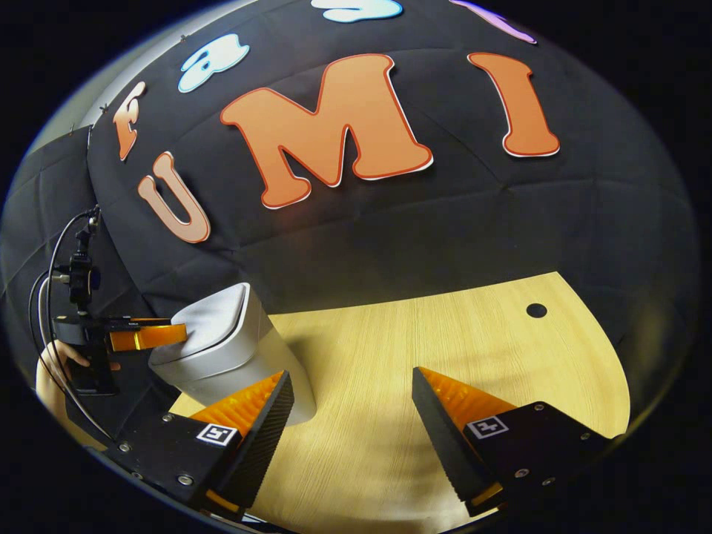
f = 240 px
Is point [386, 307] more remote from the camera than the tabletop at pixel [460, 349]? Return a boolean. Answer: True
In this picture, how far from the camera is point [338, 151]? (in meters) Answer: Around 0.440 meters.
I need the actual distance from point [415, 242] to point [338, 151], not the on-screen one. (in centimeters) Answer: Around 29.5 centimeters.
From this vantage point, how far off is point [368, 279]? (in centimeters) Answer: Around 64.1 centimeters.
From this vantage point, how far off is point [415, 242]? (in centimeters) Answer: Around 56.2 centimeters.
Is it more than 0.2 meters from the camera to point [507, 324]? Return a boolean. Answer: True
